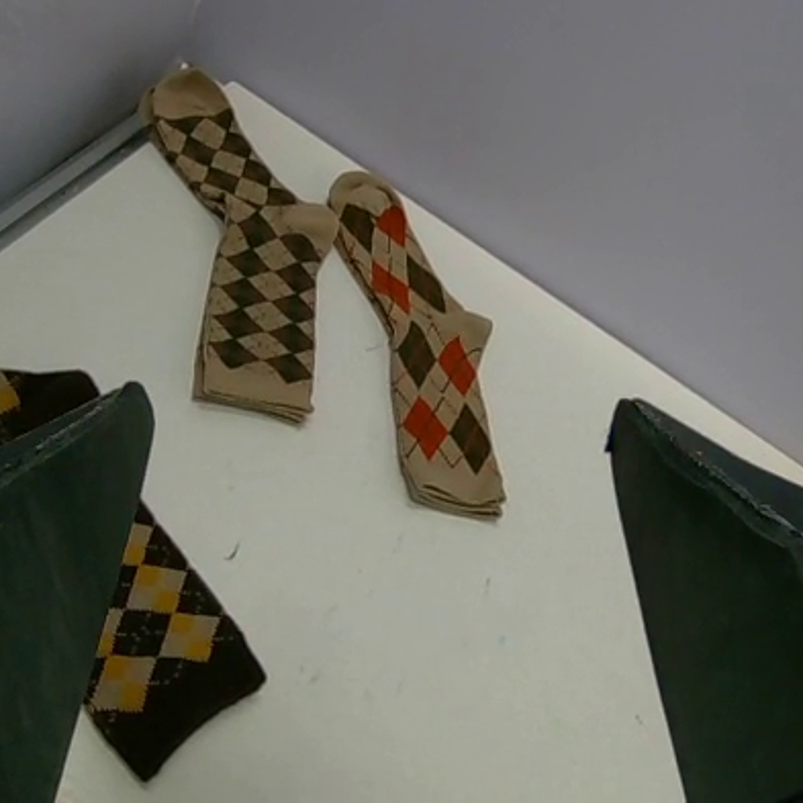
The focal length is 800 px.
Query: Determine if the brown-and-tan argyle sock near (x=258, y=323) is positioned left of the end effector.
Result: Yes.
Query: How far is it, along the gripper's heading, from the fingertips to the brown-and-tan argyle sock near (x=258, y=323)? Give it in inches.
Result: 10.2
